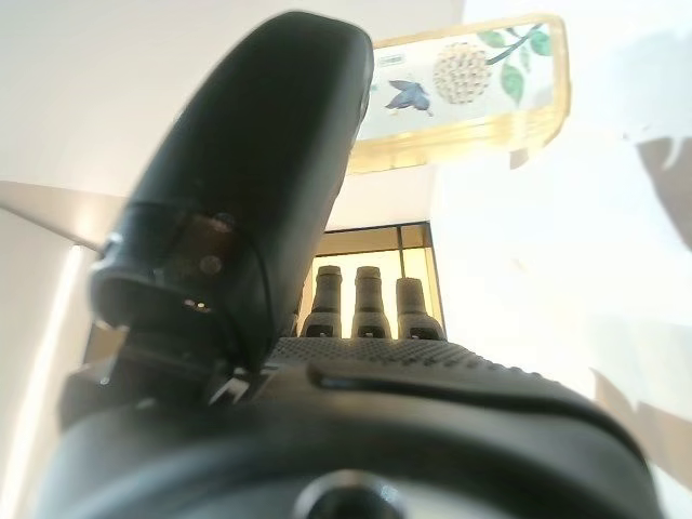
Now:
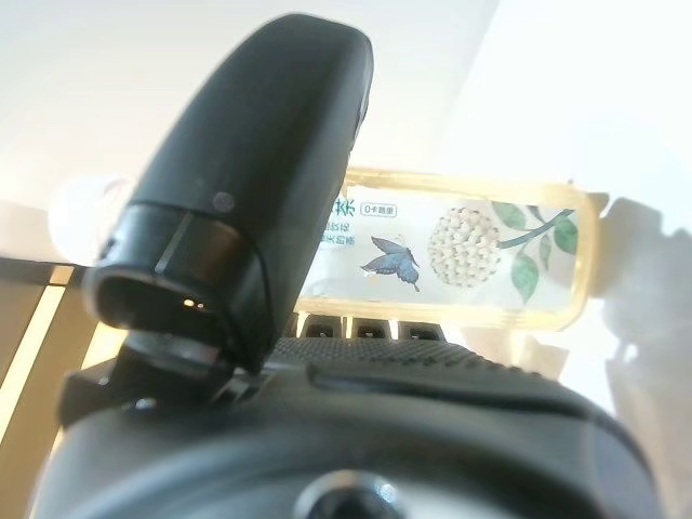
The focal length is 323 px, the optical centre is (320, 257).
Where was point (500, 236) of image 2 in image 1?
[486, 55]
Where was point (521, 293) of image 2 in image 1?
[512, 97]
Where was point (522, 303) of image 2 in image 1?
[515, 106]
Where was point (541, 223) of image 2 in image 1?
[517, 38]
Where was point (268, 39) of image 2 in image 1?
on the gripper
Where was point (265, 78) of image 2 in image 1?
moved
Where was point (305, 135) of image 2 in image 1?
on the gripper
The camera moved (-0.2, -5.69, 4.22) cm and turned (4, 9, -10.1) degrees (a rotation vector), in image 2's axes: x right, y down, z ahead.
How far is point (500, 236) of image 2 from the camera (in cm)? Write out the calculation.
Match in image 1: (486, 55)
Lens distortion: small
Corrected for the turn = (486, 55) rotated by (-4, -9, 10.1) degrees = (449, 122)
Parallax in y = 122 − 236 = -114 px
Pixels from centre = 122 − 257 = -135 px
Depth = (focal length × move down − pixels from centre × move ahead) ÷ parallax = (323 × (-5.69) − (-135) × 4.22) ÷ (-114) = (-1837.87 − (-569.7)) ÷ (-114) = -1268.17 ÷ (-114) = 11.1 cm
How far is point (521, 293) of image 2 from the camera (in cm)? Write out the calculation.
Match in image 1: (512, 97)
Lens distortion: small
Corrected for the turn = (512, 97) rotated by (-4, -9, 10.1) degrees = (465, 163)
Parallax in y = 163 − 293 = -130 px
Pixels from centre = 163 − 257 = -94 px
Depth = (focal length × move down − pixels from centre × move ahead) ÷ parallax = (323 × (-5.69) − (-94) × 4.22) ÷ (-130) = (-1837.87 − (-396.68)) ÷ (-130) = -1441.19 ÷ (-130) = 11.1 cm
